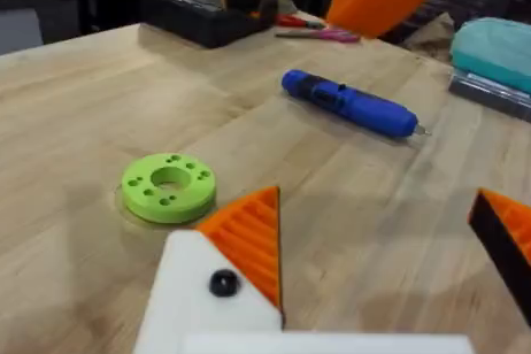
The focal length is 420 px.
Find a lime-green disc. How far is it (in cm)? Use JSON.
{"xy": [169, 182], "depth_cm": 42.0}
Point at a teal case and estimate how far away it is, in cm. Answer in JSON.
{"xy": [508, 51], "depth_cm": 74.0}
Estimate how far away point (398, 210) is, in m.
0.462
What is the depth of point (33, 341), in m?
0.274
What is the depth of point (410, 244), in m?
0.421
